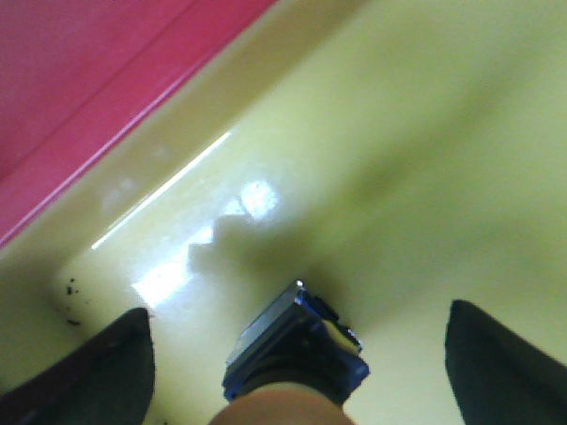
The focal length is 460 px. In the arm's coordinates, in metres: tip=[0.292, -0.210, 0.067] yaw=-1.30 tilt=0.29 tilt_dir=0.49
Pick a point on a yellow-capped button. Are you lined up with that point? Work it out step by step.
Yellow-capped button: at (296, 360)
Where the gripper would land: (312, 320)
Gap right in the image ~ -0.005 m
Gap up in the image ~ -0.012 m
Image right, in the arm's axes = (cos(yaw), sin(yaw)) = (cos(-1.30), sin(-1.30)) = (0.267, -0.964)
Image up, in the arm's axes = (-sin(yaw), cos(yaw)) = (0.964, 0.267)
Move = gap right * image right + gap up * image up = -0.005 * (0.267, -0.964) + (-0.012) * (0.964, 0.267) = (-0.013, 0.002) m
Goal = tip + move = (0.292, -0.210) + (-0.013, 0.002) = (0.279, -0.208) m
Length of the move = sqrt((-0.013)**2 + 0.002**2) = 0.013 m
Lined up (within 0.02 m)? 0.013 < 0.02, so yes
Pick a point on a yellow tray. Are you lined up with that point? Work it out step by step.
Yellow tray: at (422, 169)
Where the gripper would land: (312, 320)
Gap right in the image ~ 0.038 m
Gap up in the image ~ 0.042 m
Image right, in the arm's axes = (cos(yaw), sin(yaw)) = (cos(-1.30), sin(-1.30)) = (0.267, -0.964)
Image up, in the arm's axes = (-sin(yaw), cos(yaw)) = (0.964, 0.267)
Move = gap right * image right + gap up * image up = 0.038 * (0.267, -0.964) + 0.042 * (0.964, 0.267) = (0.051, -0.025) m
Goal = tip + move = (0.292, -0.210) + (0.051, -0.025) = (0.343, -0.235) m
Length of the move = sqrt(0.051**2 + (-0.025)**2) = 0.057 m
Lined up (within 0.02 m)? 0.057 >= 0.02, so no
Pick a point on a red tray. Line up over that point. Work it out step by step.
Red tray: at (85, 84)
Where the gripper would land: (312, 320)
Gap right in the image ~ -0.080 m
Gap up in the image ~ 0.075 m
Image right, in the arm's axes = (cos(yaw), sin(yaw)) = (cos(-1.30), sin(-1.30)) = (0.267, -0.964)
Image up, in the arm's axes = (-sin(yaw), cos(yaw)) = (0.964, 0.267)
Move = gap right * image right + gap up * image up = -0.080 * (0.267, -0.964) + 0.075 * (0.964, 0.267) = (0.051, 0.097) m
Goal = tip + move = (0.292, -0.210) + (0.051, 0.097) = (0.343, -0.113) m
Length of the move = sqrt(0.051**2 + 0.097**2) = 0.110 m
Lined up already (within 0.02 m)? 0.110 >= 0.02, so no
